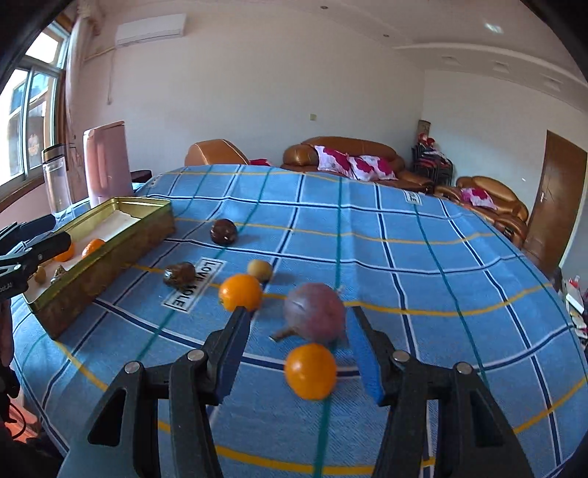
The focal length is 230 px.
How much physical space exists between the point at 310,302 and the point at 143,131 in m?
2.658

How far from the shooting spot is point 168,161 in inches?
81.28

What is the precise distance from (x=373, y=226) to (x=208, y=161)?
1.234 m

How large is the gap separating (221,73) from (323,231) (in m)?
2.583

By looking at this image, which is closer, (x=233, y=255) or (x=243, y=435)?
(x=243, y=435)

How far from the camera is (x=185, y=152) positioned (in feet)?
6.925

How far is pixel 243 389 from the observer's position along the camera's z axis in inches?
5.47

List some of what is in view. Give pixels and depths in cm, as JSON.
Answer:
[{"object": "brown fruit", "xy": [179, 274], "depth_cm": 21.2}, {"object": "small yellow fruit", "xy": [260, 270], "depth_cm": 23.9}, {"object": "dark fruit", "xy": [223, 231], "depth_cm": 30.7}, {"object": "purple fruit", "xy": [314, 318], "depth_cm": 15.9}]

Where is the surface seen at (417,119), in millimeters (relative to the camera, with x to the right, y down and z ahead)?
(2356, -2597, 3363)

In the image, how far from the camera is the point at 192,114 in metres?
1.935

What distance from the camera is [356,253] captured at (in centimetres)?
30.2

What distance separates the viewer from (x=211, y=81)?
1.812 meters

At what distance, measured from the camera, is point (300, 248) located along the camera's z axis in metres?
0.316

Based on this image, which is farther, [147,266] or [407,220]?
[407,220]

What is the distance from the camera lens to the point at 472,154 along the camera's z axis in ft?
8.950

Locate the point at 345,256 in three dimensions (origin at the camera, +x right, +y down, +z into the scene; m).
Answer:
(0.065, 0.004, 0.298)

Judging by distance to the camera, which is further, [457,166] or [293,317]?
[457,166]

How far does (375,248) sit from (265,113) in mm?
2631
